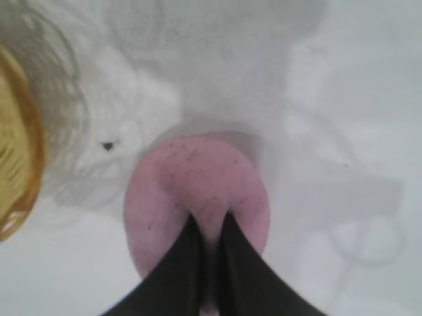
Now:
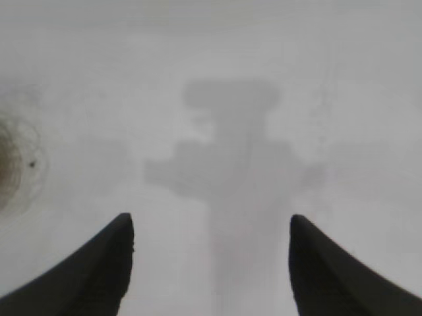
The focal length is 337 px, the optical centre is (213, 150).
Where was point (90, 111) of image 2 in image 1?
[234, 81]
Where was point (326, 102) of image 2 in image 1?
out of view
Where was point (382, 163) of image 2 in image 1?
out of view
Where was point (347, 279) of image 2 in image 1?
on the gripper
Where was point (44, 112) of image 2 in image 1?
[132, 52]
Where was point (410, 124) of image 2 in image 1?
out of view
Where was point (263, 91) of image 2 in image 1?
out of view
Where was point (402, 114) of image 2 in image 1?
out of view
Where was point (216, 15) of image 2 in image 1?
out of view
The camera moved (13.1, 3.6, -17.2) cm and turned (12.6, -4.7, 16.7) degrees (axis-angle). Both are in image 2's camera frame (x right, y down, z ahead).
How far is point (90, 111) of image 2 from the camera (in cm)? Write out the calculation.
Match in image 1: (234, 81)
Lens distortion: small
Without the rotation = (234, 81) rotated by (-12.6, 4.7, -16.7) degrees = (251, 148)
Parallax in x = 251 - 90 = 161 px
Pixels from centre = 251 - 213 = 38 px
Depth = (focal length × move right - pixels from centre × move ahead) / parallax = (337 × 13.1 - 38 × (-17.2)) / 161 = (4414.7 - (-653.6)) / 161 = 5068.3 / 161 = 31.5 cm
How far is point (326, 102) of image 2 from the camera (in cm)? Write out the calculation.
Match in image 1: out of view, so can't triangulate
Depth ≈ 31.6 cm
